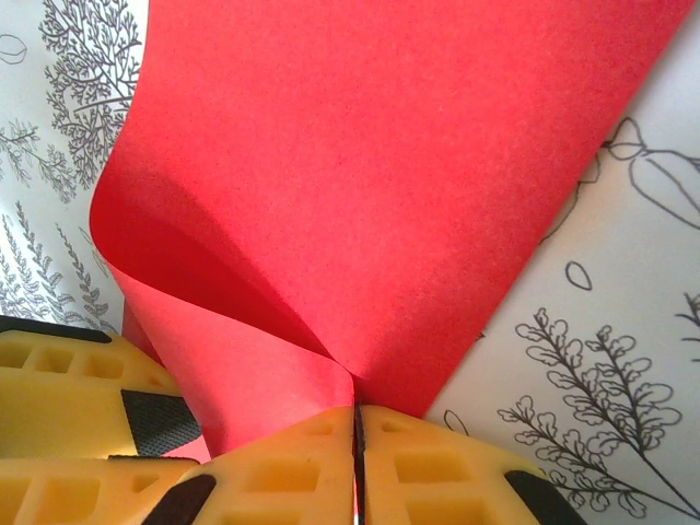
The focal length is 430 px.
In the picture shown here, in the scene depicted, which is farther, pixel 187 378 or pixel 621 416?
pixel 187 378

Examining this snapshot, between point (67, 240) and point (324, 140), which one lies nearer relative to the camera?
point (324, 140)

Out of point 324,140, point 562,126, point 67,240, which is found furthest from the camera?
point 67,240

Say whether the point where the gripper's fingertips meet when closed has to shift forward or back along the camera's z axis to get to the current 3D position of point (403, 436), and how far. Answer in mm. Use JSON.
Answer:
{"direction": "back", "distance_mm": 19}

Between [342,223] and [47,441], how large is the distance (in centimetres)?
10.5

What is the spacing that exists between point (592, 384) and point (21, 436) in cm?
13.7

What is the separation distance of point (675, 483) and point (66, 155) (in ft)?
0.545

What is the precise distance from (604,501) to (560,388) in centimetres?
2.0

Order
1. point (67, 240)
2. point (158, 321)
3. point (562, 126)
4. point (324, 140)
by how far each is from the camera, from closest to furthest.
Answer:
point (562, 126) → point (324, 140) → point (158, 321) → point (67, 240)

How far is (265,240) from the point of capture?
9.3 cm

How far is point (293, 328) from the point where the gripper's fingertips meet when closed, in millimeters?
25

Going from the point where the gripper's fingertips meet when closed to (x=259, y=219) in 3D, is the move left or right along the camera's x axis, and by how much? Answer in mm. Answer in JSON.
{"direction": "left", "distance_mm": 21}

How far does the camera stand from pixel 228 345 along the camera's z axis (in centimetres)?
10.2

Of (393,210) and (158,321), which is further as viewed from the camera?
(158,321)

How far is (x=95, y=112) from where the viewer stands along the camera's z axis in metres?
0.116

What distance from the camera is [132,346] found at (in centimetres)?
13.5

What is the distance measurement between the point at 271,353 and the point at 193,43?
2.71 inches

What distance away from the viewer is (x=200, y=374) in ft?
0.357

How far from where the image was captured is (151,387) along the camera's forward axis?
122 mm

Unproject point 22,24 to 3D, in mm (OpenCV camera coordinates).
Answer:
(-96, -69, 123)

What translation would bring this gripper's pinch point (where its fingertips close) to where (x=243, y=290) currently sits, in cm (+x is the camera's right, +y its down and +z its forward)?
(-2.7, -2.9, 0.8)

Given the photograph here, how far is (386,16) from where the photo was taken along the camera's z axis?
6.5cm

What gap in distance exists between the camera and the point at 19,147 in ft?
0.482

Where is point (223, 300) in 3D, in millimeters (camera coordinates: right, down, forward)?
(-32, 9, 105)

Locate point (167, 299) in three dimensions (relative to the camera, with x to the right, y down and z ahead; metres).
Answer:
(-0.045, 0.009, 0.103)

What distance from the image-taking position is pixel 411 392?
83 millimetres

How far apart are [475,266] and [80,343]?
0.119m
